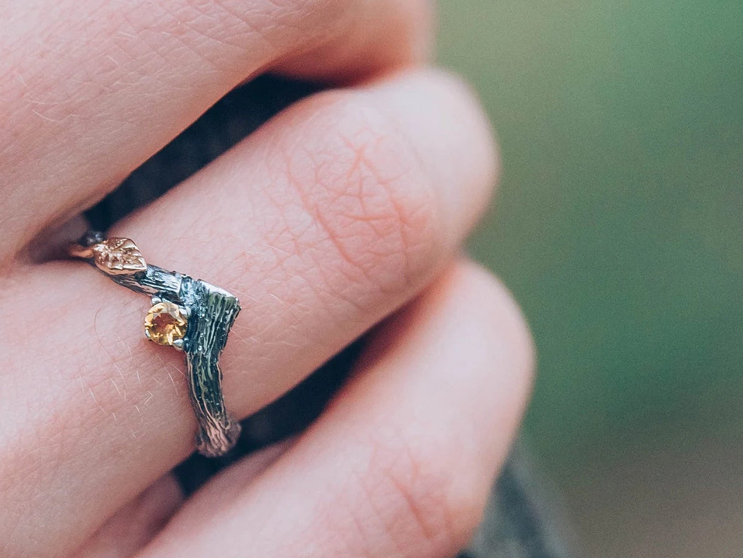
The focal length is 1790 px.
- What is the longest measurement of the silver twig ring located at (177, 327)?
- Around 1.8cm long.
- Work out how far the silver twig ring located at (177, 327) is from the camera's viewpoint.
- The depth is 12.8cm.
